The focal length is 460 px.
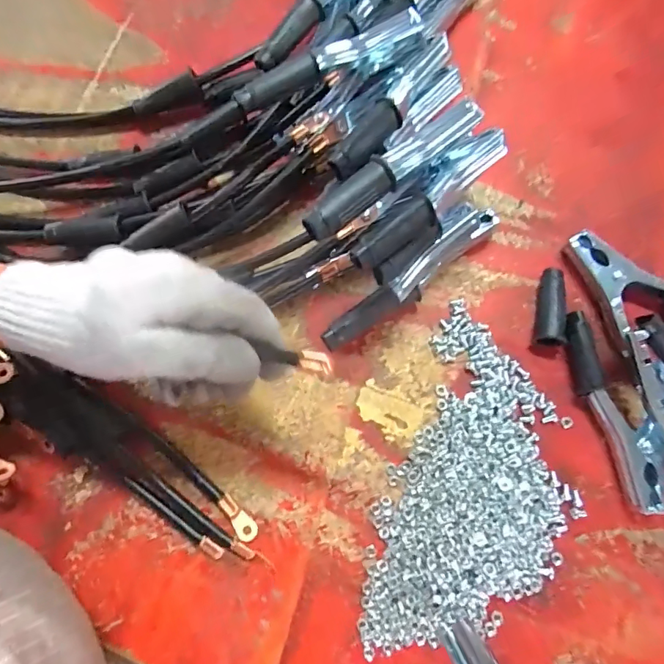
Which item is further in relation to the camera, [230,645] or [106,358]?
[230,645]

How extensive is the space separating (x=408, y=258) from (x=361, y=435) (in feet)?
0.458

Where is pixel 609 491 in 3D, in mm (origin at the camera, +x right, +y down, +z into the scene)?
(203, 117, 337)

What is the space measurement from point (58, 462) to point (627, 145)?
545 millimetres

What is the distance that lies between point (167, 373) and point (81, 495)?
0.610 ft

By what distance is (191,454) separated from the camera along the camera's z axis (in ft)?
1.144

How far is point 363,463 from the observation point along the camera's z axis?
1.135ft

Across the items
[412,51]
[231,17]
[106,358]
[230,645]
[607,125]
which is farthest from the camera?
[231,17]

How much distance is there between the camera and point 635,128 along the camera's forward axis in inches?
16.12

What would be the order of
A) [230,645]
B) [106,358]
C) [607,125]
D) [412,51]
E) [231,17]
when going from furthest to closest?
1. [231,17]
2. [607,125]
3. [412,51]
4. [230,645]
5. [106,358]

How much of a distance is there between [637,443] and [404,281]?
0.657 ft

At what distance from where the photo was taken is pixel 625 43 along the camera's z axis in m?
0.432

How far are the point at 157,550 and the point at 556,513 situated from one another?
0.291 metres

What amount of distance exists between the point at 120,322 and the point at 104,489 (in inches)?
7.69

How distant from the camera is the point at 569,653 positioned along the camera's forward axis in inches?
12.40

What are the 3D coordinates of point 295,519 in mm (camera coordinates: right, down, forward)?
(-27, 139, 337)

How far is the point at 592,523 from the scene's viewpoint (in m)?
0.332

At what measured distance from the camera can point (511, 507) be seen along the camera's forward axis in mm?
321

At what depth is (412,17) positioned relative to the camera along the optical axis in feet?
1.108

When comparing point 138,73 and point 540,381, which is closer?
point 540,381

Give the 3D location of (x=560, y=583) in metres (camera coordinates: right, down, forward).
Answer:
(0.161, 0.178, 0.325)

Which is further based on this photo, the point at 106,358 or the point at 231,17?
the point at 231,17

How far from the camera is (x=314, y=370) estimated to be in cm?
23.8
